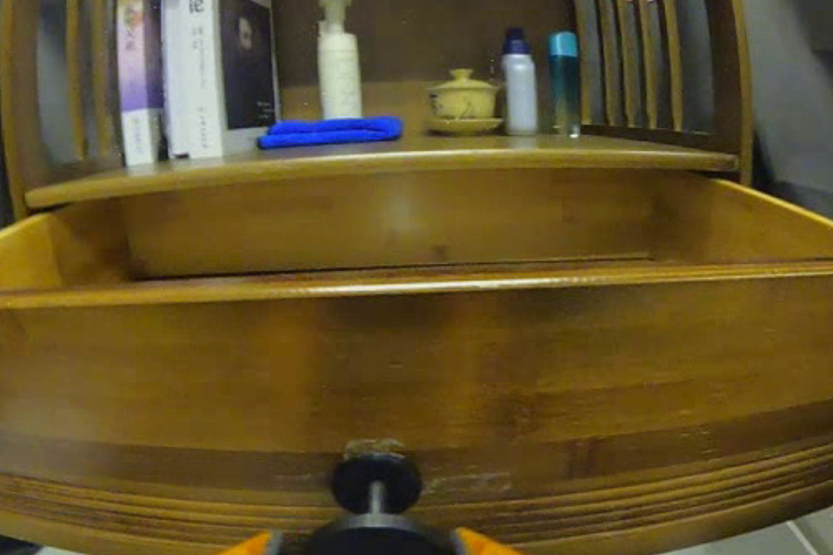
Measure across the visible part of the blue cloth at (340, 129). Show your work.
True size: about 14.1 cm
Edge pixels: (262, 135), (402, 126)
Apparent size = sqrt((402 - 262)^2 + (135 - 126)^2) = 140 px
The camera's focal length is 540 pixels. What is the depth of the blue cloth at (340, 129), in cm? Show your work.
Distance from the camera = focal length * true size / apparent size = 540 * 14.1 / 140 = 54.4 cm
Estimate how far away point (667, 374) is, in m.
0.147
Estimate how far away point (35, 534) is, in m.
0.192
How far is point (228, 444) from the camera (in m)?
0.163
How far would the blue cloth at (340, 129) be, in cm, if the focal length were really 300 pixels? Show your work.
Distance from the camera = focal length * true size / apparent size = 300 * 14.1 / 140 = 30.2 cm
